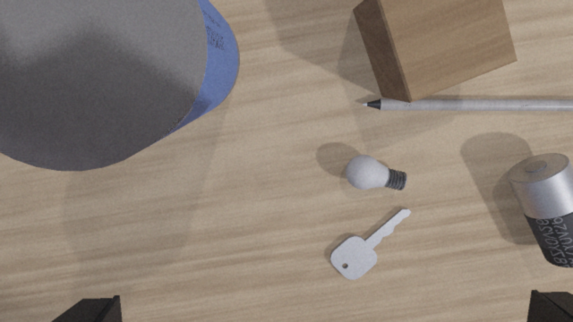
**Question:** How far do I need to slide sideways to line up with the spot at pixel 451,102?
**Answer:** right by 0.090 m

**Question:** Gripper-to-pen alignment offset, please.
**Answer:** right by 0.103 m, up by 0.045 m

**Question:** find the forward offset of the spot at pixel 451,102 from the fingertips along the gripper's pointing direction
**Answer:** 0.139 m

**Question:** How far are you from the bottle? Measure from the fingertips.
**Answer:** 0.080 m

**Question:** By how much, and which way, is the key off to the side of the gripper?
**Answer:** right by 0.042 m

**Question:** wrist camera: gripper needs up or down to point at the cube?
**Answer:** up

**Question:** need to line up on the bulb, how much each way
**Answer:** right by 0.043 m, up by 0.007 m

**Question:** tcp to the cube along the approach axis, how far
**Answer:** 0.093 m

